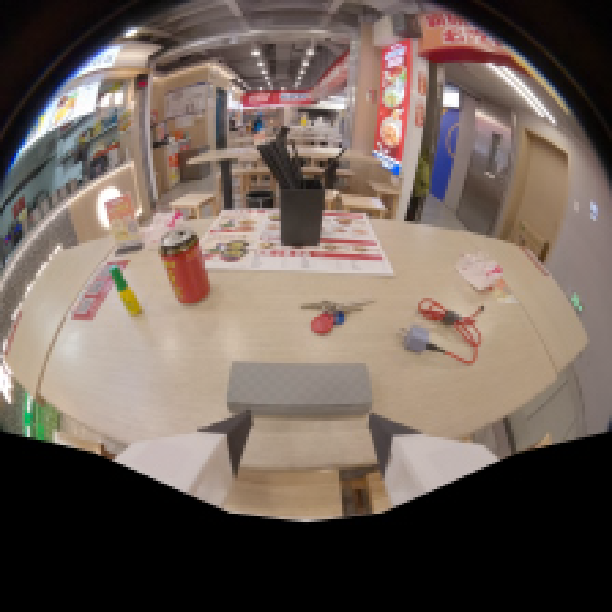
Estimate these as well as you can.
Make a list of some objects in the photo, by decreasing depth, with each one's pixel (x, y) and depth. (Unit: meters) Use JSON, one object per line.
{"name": "wooden stool", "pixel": [342, 176], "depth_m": 2.359}
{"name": "wooden stool", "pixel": [383, 189], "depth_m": 1.898}
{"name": "wooden stool", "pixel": [331, 198], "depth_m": 1.581}
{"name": "wooden stool", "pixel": [356, 203], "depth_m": 1.559}
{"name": "wooden stool", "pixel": [189, 203], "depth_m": 1.531}
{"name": "paper menu placemat", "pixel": [239, 239], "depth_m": 0.506}
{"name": "crumpled tissue packet", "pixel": [482, 271], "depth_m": 0.411}
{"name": "wooden stool", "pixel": [378, 495], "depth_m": 0.380}
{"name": "wooden stool", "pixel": [255, 493], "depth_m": 0.376}
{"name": "red soda can", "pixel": [181, 252], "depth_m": 0.298}
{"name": "charger with red cable", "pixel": [416, 337], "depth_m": 0.297}

